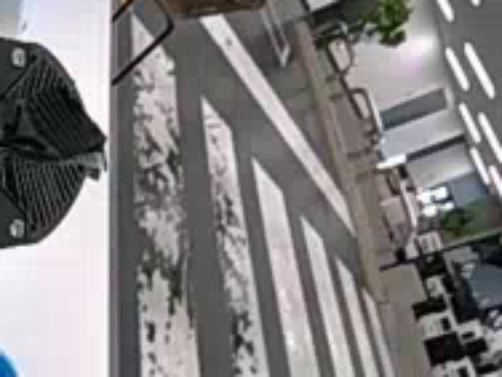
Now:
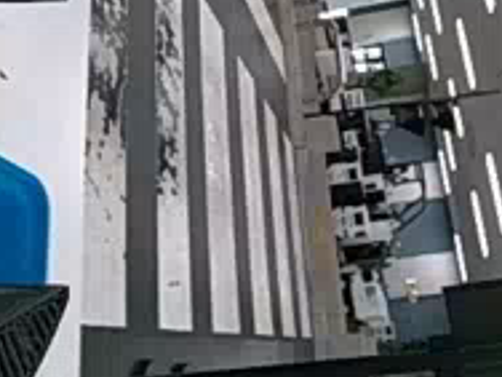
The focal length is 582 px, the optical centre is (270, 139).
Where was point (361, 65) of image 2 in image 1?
[430, 208]
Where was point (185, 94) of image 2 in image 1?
[252, 262]
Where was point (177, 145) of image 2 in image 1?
[250, 317]
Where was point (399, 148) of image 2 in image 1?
[489, 288]
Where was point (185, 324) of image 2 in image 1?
out of view
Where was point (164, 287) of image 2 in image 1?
out of view
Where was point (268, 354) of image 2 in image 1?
out of view
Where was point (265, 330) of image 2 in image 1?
out of view
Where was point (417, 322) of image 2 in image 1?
out of view
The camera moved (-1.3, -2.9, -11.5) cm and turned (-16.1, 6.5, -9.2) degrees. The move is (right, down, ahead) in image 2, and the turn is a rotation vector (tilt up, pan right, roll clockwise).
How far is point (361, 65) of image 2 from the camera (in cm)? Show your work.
In image 1: (430, 208)
Lens distortion: small
Without the rotation = (430, 208) rotated by (16.1, -6.5, 9.2) degrees = (361, 63)
Shift in y = 63 - 65 = -2 px, too small to triangulate
Estimated depth: about 805.3 cm
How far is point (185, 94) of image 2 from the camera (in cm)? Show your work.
In image 1: (252, 262)
Lens distortion: small
Without the rotation = (252, 262) rotated by (16.1, -6.5, 9.2) degrees = (180, 88)
Shift in y = 88 - 94 = -6 px, too small to triangulate
Estimated depth: about 336.2 cm
